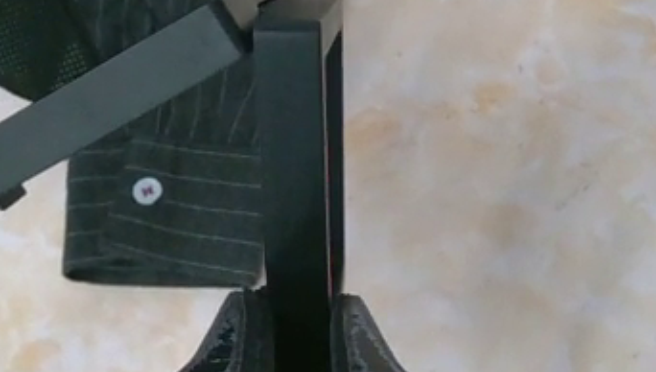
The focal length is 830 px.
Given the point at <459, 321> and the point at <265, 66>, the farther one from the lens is the point at <459, 321>.
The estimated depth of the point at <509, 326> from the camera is 11 inches.
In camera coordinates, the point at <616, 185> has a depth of 11 inches.
